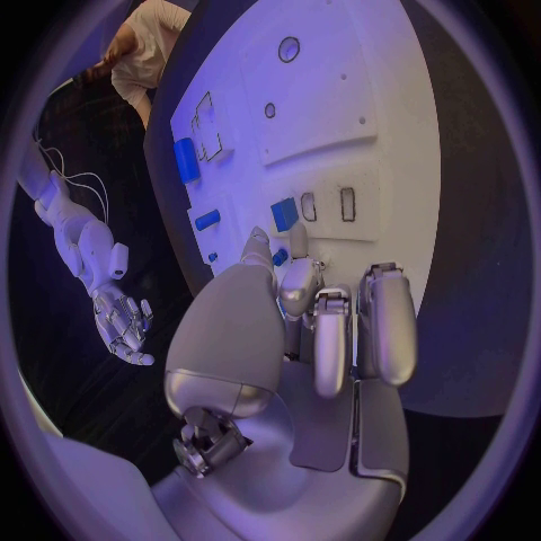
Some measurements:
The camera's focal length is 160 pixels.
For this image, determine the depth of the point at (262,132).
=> The point at (262,132) lies at roughly 13.0 centimetres from the camera.
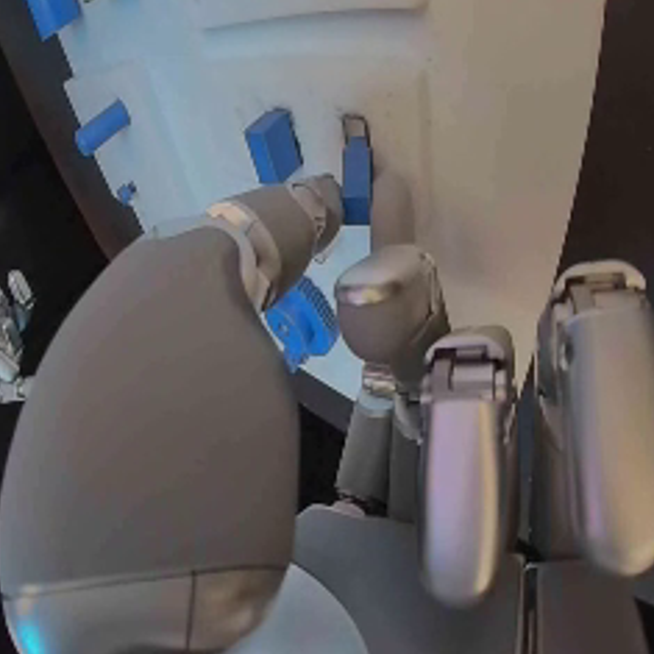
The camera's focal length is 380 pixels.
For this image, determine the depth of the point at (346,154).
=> The point at (346,154) lies at roughly 13.3 centimetres from the camera.
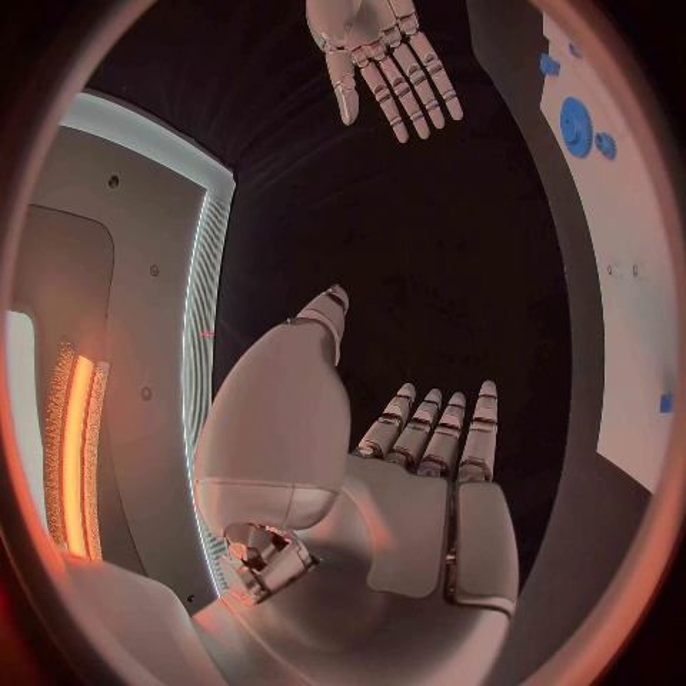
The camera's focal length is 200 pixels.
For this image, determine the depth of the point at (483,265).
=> The point at (483,265) lies at roughly 51.0 centimetres from the camera.
